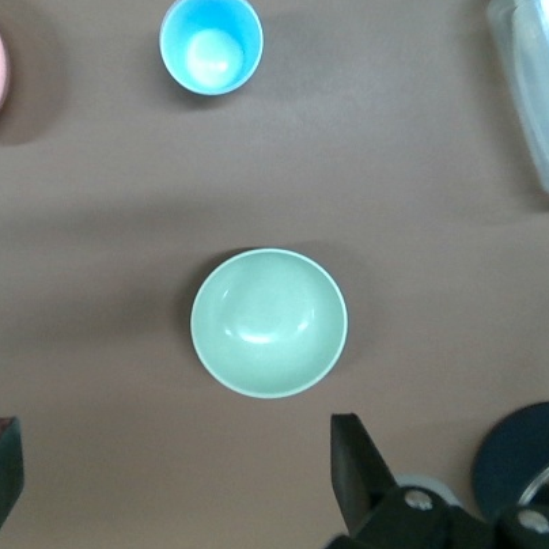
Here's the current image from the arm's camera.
Which way and how far, on each of its three axes, should the hand travel to reach the blue bowl seen at (211, 27)? A rough figure will do. 13 millimeters to the right / 200 millimeters up / 315 millimeters forward
How far should the end effector advance along its axis to be level with the green bowl seen at (268, 313)? A rough figure will do. 334 millimeters
so is the green bowl seen at (268, 313) left of the tool tip or what
Answer yes or no. no
